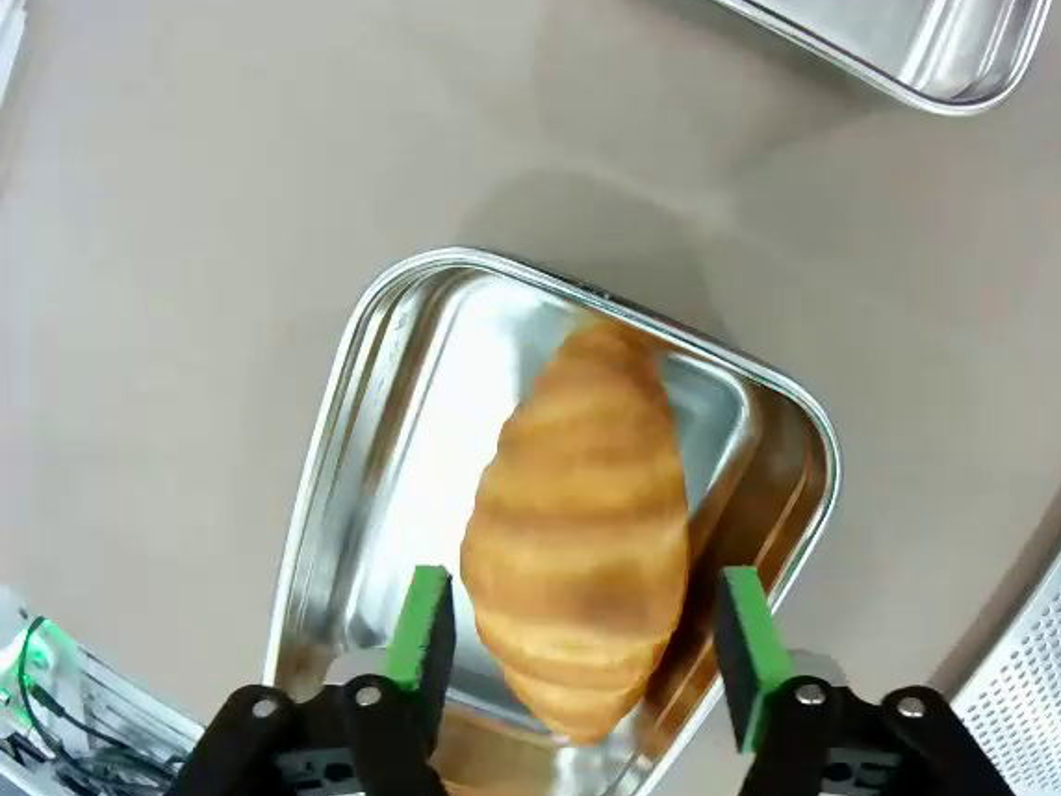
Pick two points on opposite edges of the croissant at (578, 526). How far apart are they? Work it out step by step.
Physical span ≈ 6.4 cm
Edge pixels: (475, 496), (688, 559)
Apparent span = √((688 − 475)² + (559 − 496)²) = 222 px
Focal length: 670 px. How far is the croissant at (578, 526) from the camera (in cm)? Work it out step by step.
Depth = focal length × physical span ÷ apparent span = 670 × 6.4 ÷ 222 = 19.3 cm
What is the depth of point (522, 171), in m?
0.192
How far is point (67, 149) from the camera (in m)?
0.188
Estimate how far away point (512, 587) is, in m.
0.179
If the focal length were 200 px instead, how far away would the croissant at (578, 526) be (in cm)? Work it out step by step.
Depth = focal length × physical span ÷ apparent span = 200 × 6.4 ÷ 222 = 5.8 cm
